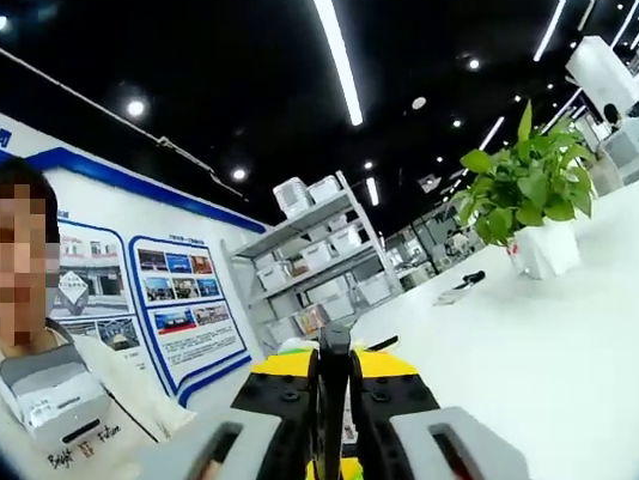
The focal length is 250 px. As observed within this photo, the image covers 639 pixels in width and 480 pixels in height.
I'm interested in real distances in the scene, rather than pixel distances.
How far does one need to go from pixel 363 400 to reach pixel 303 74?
270.4cm

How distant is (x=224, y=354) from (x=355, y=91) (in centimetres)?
281.5

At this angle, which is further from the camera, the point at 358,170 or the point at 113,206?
the point at 358,170

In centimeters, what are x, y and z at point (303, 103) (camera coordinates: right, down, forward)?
(-19.1, -153.0, 253.9)

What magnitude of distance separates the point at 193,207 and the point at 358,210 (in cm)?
173.1

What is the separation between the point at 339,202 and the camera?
268.6 centimetres

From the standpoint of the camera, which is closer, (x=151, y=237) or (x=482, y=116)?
(x=151, y=237)

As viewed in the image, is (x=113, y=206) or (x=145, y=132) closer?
(x=113, y=206)

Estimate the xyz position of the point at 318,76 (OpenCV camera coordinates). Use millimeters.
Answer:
(-19, -1710, 2236)

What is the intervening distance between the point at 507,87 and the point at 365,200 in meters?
3.803

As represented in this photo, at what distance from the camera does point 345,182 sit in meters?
2.417

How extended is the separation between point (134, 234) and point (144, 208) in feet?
1.006

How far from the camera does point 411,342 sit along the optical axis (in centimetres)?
57.2

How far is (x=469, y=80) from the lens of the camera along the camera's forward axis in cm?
282.3

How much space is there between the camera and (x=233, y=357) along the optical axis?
1962 mm

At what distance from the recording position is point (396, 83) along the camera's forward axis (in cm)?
265.1

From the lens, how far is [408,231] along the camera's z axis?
4.922m

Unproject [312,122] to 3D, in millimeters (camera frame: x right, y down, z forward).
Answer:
(-89, -1456, 2901)

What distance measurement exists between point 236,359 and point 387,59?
3444 mm

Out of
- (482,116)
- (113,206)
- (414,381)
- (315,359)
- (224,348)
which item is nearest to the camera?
(414,381)

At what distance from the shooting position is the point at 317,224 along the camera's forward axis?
3.088 metres

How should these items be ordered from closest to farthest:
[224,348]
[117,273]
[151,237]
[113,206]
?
1. [117,273]
2. [113,206]
3. [151,237]
4. [224,348]

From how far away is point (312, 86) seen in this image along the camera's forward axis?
2351mm
